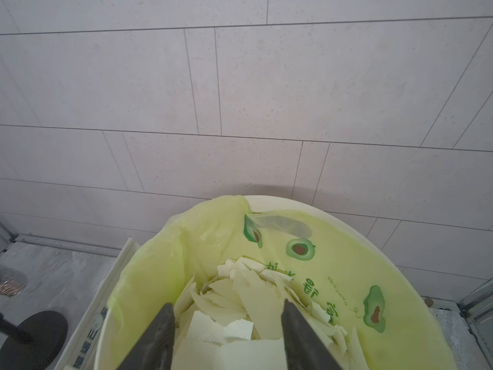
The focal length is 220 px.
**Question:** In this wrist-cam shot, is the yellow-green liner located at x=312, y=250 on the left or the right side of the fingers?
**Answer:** right

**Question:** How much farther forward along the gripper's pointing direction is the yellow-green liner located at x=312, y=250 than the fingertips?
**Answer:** 15.4 centimeters

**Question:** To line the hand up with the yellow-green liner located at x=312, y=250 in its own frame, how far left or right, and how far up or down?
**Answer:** right: 10.8 centimeters; down: 10.4 centimeters

